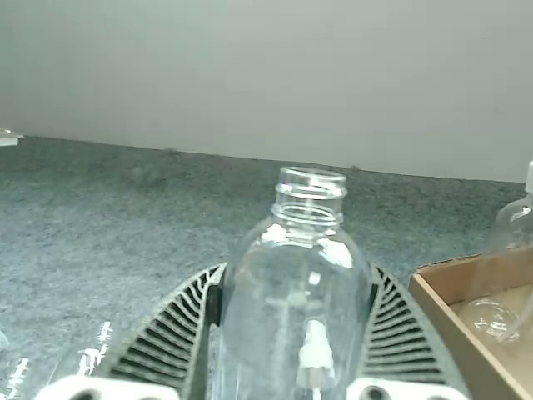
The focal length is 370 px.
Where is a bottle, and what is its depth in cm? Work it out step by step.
Position in the image: (300, 283)
Edges: (226, 281), (370, 288)
Span in the image = sqrt((370 - 226)**2 + (288 - 281)**2) = 144 px
Actual span ~ 5.2 cm
Depth = focal length * actual span / span in the image = 370 * 5.2 / 144 = 13.4 cm
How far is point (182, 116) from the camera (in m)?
0.492
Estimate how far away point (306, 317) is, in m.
0.124
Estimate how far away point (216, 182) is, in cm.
44.3
